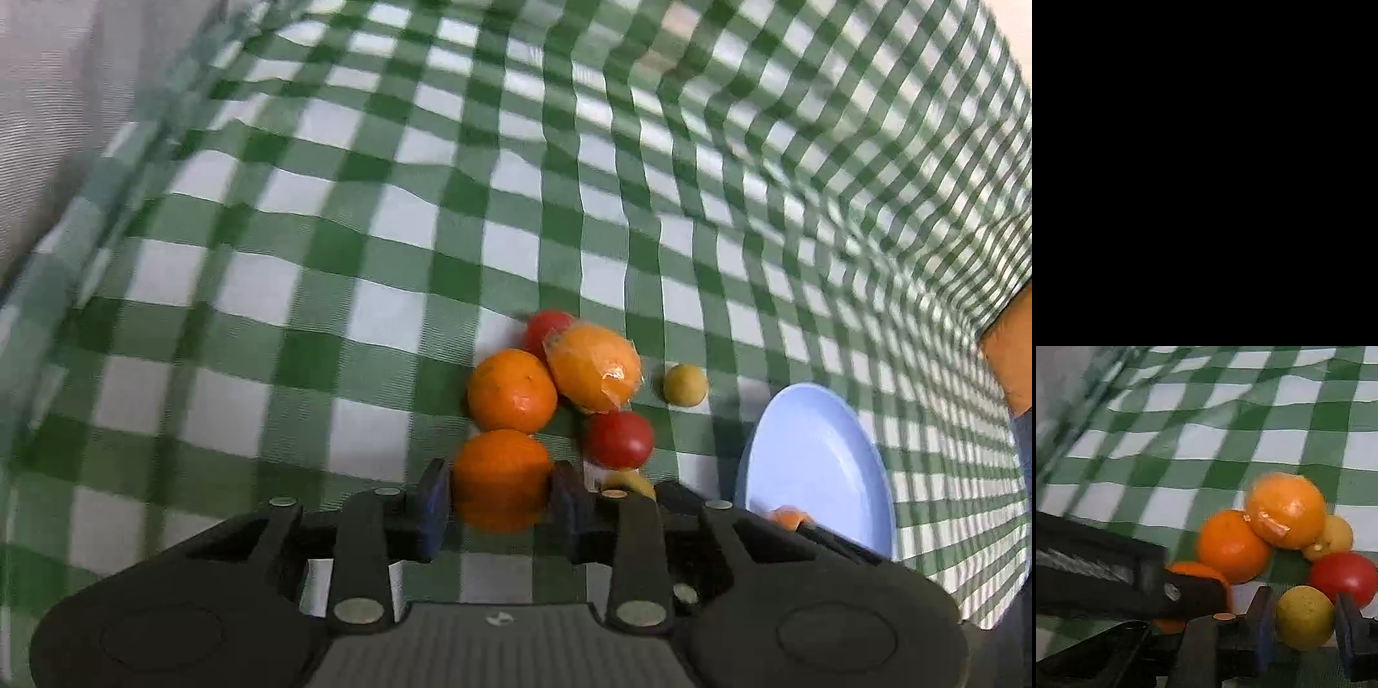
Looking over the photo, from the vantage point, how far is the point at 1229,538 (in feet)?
0.704

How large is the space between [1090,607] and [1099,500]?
0.215 meters

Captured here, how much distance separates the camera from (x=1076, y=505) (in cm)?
31.4

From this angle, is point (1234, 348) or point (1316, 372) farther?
point (1234, 348)

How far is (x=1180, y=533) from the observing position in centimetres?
26.4

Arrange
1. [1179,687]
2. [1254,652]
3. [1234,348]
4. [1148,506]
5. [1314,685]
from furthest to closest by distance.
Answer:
1. [1234,348]
2. [1148,506]
3. [1314,685]
4. [1254,652]
5. [1179,687]

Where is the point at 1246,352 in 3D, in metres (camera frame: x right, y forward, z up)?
(0.033, 0.381, 0.160)

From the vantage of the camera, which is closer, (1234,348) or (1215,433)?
(1215,433)

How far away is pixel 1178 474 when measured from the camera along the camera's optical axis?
0.977 feet

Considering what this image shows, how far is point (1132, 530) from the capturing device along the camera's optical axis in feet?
0.916

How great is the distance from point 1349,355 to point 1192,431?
15.2 centimetres

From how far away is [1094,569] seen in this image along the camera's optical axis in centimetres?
10.3

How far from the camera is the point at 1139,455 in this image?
12.81 inches

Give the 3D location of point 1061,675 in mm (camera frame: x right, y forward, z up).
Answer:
(-30, 75, -31)

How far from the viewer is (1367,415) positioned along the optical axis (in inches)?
10.68

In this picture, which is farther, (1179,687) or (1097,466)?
(1097,466)

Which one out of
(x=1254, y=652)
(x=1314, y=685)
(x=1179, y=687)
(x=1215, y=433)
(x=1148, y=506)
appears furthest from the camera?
(x=1215, y=433)

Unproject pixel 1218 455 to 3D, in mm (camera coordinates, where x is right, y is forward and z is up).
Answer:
(8, 297, 44)

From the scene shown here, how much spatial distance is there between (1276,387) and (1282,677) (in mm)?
227

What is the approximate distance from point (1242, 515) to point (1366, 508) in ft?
0.248

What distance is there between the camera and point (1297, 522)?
191 millimetres

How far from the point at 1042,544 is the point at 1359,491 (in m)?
0.200
